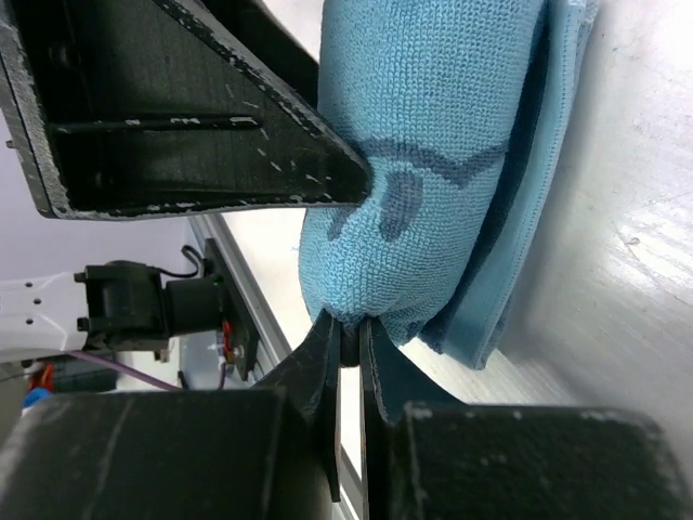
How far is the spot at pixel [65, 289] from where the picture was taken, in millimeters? From the lens, the spot at pixel [65, 289] is about 390 mm away.
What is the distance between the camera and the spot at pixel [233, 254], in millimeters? Looking through the camera, the spot at pixel [233, 254] is about 483 mm away.
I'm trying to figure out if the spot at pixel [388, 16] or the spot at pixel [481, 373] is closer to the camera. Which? In the comparison between the spot at pixel [388, 16] and the spot at pixel [481, 373], the closer to the camera is the spot at pixel [388, 16].
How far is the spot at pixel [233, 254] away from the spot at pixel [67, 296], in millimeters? distance from the spot at pixel [233, 254] to the spot at pixel [67, 296] is roughly 164 mm
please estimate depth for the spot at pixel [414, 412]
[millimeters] The depth at the spot at pixel [414, 412] is 35 mm.
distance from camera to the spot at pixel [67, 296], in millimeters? The camera sees the spot at pixel [67, 296] at a depth of 389 mm.
